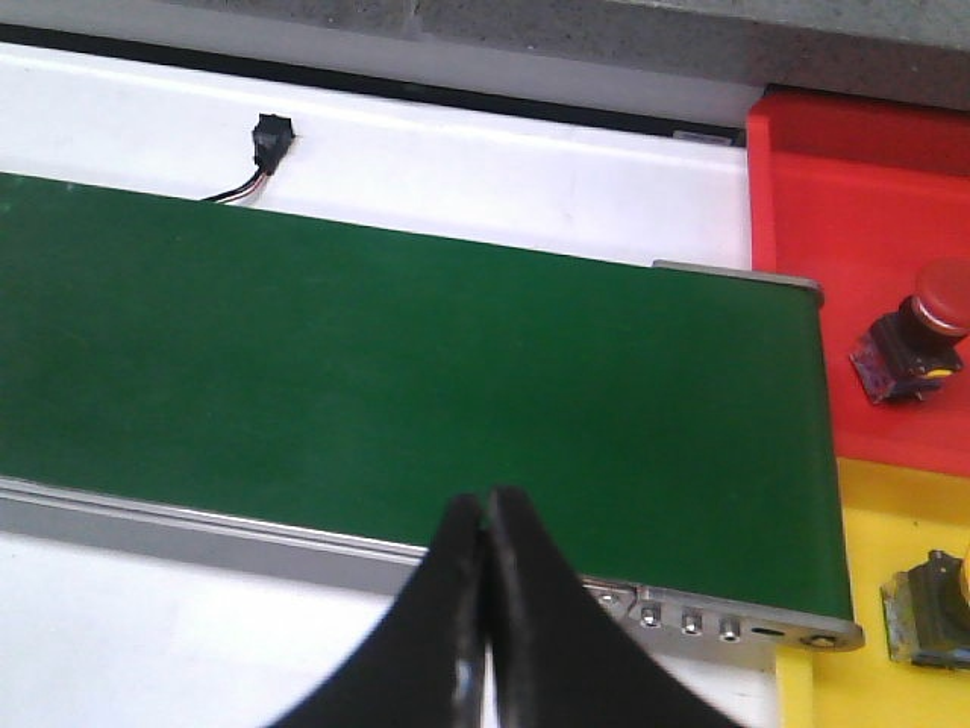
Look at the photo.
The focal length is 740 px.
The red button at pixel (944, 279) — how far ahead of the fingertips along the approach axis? 0.232 m
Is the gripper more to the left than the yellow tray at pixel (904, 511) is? yep
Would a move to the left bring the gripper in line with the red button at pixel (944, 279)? nope
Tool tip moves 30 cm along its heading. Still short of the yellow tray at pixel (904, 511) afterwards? nope
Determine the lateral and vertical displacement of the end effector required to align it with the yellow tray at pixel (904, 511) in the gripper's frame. right by 0.194 m, down by 0.126 m
